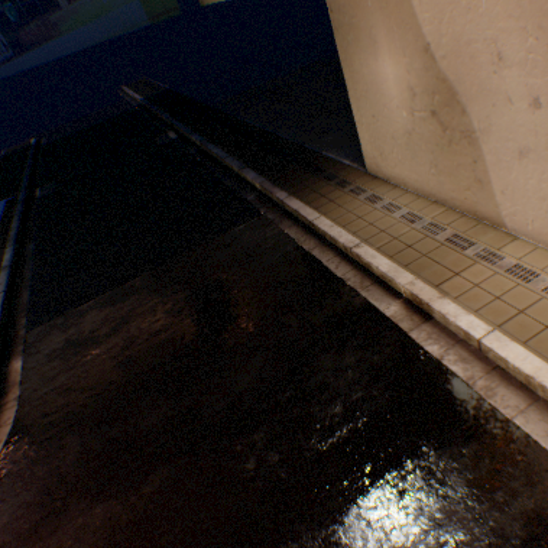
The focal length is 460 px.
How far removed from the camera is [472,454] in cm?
392

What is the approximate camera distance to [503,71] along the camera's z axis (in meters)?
4.87

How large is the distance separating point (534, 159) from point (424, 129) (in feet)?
6.56

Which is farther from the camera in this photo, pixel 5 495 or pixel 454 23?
pixel 5 495

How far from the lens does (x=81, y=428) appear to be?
6.15 meters

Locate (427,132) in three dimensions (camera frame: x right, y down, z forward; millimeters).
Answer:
(2274, -2064, 6649)

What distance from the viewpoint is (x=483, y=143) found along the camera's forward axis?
5.66 meters

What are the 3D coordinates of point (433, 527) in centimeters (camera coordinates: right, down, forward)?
(131, 207, 357)

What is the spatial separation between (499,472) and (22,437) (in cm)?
590

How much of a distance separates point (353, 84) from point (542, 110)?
3949 mm

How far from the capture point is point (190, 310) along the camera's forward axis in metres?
7.57

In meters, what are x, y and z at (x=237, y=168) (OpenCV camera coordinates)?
(-0.82, -2.60, 11.80)

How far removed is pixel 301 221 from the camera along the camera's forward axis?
28.6ft

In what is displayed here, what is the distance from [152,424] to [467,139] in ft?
17.7

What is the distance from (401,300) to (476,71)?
286 cm

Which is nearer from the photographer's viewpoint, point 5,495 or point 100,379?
point 5,495

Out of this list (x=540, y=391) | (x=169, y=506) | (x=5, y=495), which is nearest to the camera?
(x=540, y=391)

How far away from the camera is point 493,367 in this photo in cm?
455

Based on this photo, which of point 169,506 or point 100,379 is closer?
point 169,506

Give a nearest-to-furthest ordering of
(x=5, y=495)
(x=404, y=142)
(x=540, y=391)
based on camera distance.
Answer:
(x=540, y=391)
(x=5, y=495)
(x=404, y=142)

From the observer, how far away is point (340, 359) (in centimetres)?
548

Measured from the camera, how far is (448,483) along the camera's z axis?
380cm

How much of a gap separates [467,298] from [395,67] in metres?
3.60
